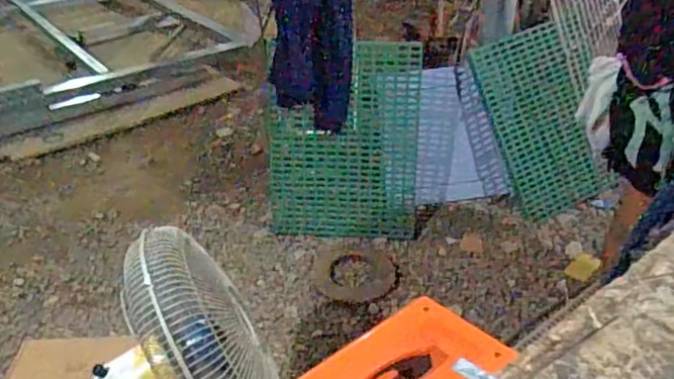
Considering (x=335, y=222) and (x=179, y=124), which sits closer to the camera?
(x=335, y=222)

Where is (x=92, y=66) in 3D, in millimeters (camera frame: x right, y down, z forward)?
(-1081, -545, 2652)

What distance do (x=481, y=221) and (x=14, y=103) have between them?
6.364 feet

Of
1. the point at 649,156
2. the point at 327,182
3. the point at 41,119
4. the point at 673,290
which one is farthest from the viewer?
the point at 41,119

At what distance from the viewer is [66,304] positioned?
166.3 cm

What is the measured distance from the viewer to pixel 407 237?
6.102 feet

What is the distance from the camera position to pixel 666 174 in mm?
1090

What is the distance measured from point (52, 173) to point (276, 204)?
3.095ft

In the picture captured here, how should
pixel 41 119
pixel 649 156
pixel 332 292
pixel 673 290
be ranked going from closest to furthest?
pixel 673 290, pixel 649 156, pixel 332 292, pixel 41 119

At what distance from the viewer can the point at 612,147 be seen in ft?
3.832

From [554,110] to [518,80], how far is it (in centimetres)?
14.6

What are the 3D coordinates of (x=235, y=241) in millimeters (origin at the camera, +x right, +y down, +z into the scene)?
(-318, 162, 1887)

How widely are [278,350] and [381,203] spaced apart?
0.584 meters

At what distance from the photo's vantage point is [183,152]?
235.4 cm

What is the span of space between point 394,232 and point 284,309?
1.444ft

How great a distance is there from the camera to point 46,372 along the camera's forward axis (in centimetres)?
144.7

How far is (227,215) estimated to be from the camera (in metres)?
2.013

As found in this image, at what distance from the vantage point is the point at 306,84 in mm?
1808

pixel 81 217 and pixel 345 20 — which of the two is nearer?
pixel 345 20

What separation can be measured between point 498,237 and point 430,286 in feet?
0.935

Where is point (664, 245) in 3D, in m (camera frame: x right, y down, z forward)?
(0.317, 0.054, 0.584)

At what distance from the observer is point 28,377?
144.6cm

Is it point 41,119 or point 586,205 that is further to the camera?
point 41,119
